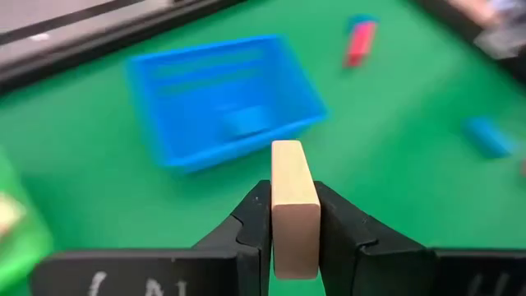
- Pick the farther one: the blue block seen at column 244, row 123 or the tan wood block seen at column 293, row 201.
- The blue block
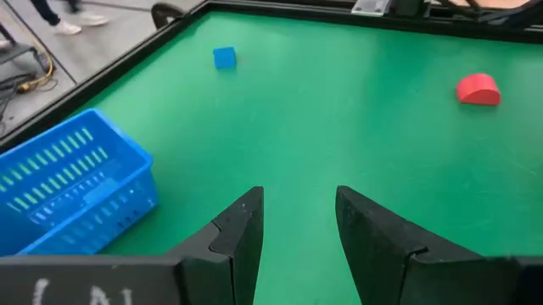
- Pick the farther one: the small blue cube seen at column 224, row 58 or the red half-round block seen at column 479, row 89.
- The small blue cube
